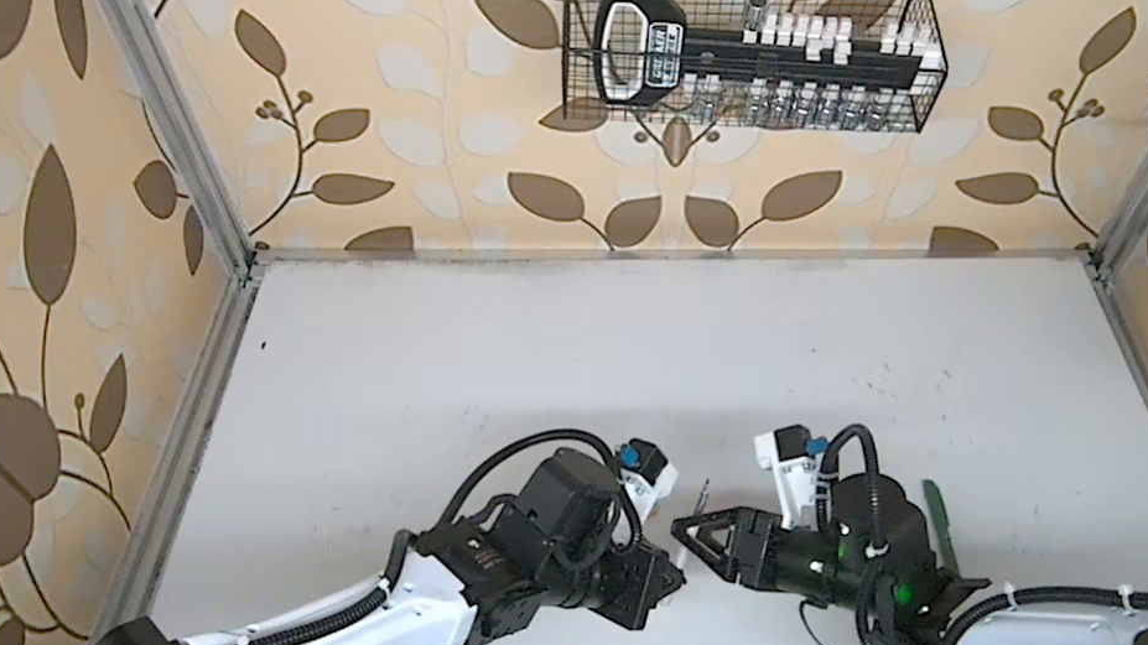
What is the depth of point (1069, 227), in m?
1.221
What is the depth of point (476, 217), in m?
1.210
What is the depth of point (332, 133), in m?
1.117
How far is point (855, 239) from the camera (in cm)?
123.8
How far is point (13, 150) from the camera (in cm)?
82.8
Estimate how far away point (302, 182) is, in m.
1.180
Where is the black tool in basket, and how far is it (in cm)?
(645, 53), 85.3 cm
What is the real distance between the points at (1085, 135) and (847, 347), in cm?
38.2
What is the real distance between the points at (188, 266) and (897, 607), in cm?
94.1
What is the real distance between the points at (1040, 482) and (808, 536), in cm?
37.1
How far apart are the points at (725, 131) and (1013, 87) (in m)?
0.334
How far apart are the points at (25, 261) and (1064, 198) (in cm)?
118.5
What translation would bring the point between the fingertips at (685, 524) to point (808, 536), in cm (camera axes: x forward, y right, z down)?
-7.4, 9.9, -0.4
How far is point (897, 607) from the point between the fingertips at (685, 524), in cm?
21.9
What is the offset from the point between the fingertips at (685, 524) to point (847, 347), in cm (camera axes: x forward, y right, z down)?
27.6, 22.2, -16.6
